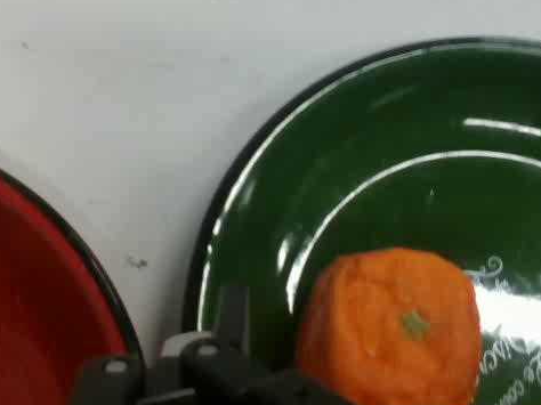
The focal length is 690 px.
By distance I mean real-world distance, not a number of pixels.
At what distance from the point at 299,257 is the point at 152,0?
133 millimetres

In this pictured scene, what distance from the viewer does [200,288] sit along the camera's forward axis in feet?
0.710

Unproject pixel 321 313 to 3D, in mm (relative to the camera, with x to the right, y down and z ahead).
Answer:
(15, 33, 205)

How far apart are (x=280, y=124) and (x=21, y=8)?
0.134 meters

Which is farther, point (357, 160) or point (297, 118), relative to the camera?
point (357, 160)

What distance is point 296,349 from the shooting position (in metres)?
0.228

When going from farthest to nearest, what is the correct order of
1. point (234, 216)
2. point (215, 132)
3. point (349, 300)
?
1. point (215, 132)
2. point (234, 216)
3. point (349, 300)

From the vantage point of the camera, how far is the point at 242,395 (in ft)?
0.383

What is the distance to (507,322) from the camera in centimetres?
25.0

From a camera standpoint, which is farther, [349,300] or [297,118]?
[297,118]

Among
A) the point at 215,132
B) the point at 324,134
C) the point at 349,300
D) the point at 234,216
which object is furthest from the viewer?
the point at 215,132

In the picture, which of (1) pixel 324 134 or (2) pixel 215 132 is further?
(2) pixel 215 132

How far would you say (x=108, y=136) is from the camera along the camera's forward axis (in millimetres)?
273

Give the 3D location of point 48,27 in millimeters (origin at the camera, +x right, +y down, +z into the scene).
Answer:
(-93, -73, 291)

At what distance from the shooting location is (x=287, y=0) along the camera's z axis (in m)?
0.302

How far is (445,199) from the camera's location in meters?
0.266

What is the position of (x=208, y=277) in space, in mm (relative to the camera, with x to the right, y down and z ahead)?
(-20, 24, 218)

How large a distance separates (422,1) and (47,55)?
16.4cm

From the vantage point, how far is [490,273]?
0.841 ft

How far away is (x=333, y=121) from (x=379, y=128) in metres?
0.022

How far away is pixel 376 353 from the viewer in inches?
7.61

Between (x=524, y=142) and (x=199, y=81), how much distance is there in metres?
0.133

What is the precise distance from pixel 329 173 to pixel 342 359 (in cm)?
8.3
